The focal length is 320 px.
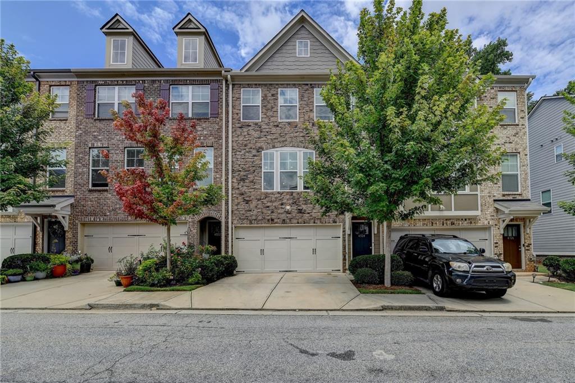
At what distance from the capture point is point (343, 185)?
34.3 feet

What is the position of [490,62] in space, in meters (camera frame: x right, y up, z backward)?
(16.52, 10.47, -26.31)

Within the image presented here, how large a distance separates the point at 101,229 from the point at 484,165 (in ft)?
52.0

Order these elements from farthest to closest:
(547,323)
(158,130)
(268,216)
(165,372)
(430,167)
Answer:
(268,216), (158,130), (430,167), (547,323), (165,372)

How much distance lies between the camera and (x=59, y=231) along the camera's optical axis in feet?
50.4

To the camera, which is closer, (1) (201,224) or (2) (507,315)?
(2) (507,315)

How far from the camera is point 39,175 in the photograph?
13.5 meters

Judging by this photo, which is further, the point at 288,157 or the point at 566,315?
the point at 288,157

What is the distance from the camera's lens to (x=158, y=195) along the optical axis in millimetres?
10461

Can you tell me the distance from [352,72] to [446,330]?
296 inches

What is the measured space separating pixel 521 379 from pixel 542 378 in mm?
300

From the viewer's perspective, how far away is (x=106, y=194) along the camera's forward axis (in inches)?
594

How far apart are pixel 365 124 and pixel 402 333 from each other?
5.73m

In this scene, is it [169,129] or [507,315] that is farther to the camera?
[169,129]

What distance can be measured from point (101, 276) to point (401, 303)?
464 inches

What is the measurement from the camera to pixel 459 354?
16.4 ft

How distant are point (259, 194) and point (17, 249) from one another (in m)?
11.6

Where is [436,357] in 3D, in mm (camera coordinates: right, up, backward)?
(2238, -2496, -4871)

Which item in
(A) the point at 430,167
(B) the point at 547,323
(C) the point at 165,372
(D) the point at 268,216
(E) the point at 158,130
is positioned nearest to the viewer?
(C) the point at 165,372

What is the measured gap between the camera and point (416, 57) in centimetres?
905

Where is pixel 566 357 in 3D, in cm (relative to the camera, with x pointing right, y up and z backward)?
(425, -252, -492)

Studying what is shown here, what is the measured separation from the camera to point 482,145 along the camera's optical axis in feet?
30.1

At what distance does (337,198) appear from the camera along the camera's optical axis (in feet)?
32.5
